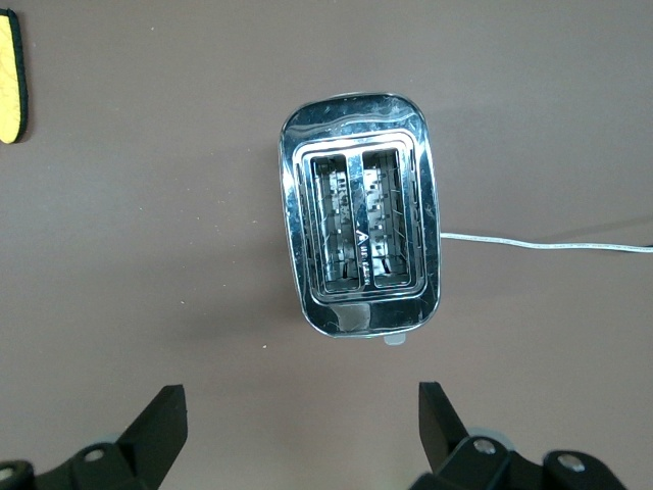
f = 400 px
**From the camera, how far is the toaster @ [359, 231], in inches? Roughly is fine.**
Somewhere near 16 in.

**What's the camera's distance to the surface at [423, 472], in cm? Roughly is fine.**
64 cm from the camera.

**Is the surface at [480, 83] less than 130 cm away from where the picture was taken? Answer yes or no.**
Yes.

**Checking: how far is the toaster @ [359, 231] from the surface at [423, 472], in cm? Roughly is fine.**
It's about 46 cm.

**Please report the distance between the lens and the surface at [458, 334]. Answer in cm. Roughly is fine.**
The depth is 60 cm.

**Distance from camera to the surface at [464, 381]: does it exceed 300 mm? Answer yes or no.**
Yes.

